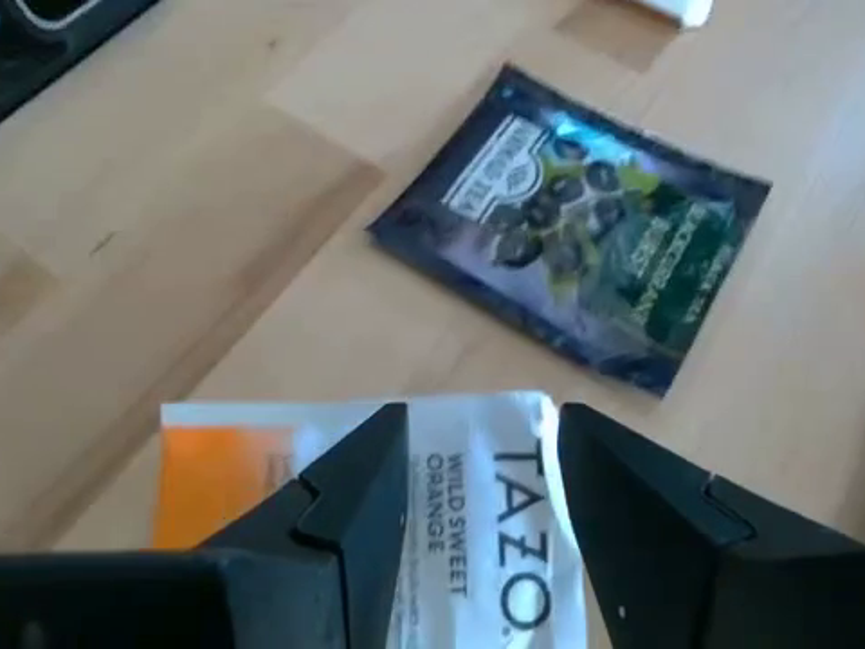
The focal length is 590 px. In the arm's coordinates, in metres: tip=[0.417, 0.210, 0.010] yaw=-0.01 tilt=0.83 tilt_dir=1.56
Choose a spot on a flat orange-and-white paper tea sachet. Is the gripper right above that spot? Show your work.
Flat orange-and-white paper tea sachet: pixel (471, 514)
Spot straight below the gripper: (492, 438)
Error right in the picture ≈ -0.005 m
Error up in the picture ≈ -0.014 m
Picture right, in the arm's axes = (cos(yaw), sin(yaw)) = (cos(-0.01), sin(-0.01)) = (1.000, -0.010)
Picture up, in the arm's axes = (-sin(yaw), cos(yaw)) = (0.010, 1.000)
Move = error right × picture right + error up × picture up = -0.005 × (1.000, -0.010) + (-0.014) × (0.010, 1.000) = (-0.005, -0.014) m
Target = tip + move = (0.417, 0.210) + (-0.005, -0.014) = (0.412, 0.196) m
Distance to move = √((-0.005)² + (-0.014)²) = 0.015 m
Lined up (within 0.02 m)? 0.015 < 0.02, so yes
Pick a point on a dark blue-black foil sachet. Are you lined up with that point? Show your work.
Dark blue-black foil sachet: pixel (582, 228)
Spot straight below the gripper: (492, 438)
Error right in the picture ≈ 0.023 m
Error up in the picture ≈ 0.051 m
Picture right, in the arm's axes = (cos(yaw), sin(yaw)) = (cos(-0.01), sin(-0.01)) = (1.000, -0.010)
Picture up, in the arm's axes = (-sin(yaw), cos(yaw)) = (0.010, 1.000)
Move = error right × picture right + error up × picture up = 0.023 × (1.000, -0.010) + 0.051 × (0.010, 1.000) = (0.024, 0.051) m
Target = tip + move = (0.417, 0.210) + (0.024, 0.051) = (0.441, 0.261) m
Distance to move = √(0.024² + 0.051²) = 0.056 m
Lined up (within 0.02 m)? 0.056 ≥ 0.02, so no
